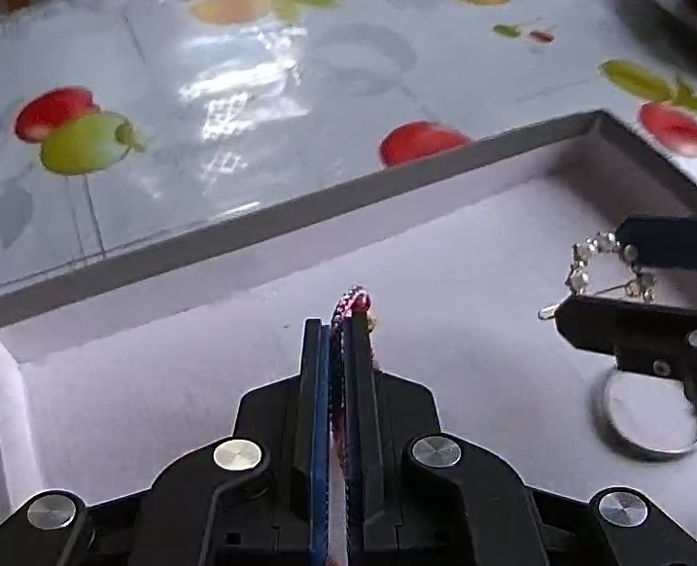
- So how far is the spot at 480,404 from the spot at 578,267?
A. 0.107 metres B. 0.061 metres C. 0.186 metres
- B. 0.061 metres
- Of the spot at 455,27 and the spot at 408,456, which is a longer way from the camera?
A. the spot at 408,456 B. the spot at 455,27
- B. the spot at 455,27
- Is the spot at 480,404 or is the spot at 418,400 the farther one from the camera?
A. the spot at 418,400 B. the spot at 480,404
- B. the spot at 480,404
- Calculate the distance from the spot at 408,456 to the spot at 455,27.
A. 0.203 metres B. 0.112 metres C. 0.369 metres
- C. 0.369 metres
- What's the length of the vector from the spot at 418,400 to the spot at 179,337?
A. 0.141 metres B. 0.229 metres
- A. 0.141 metres
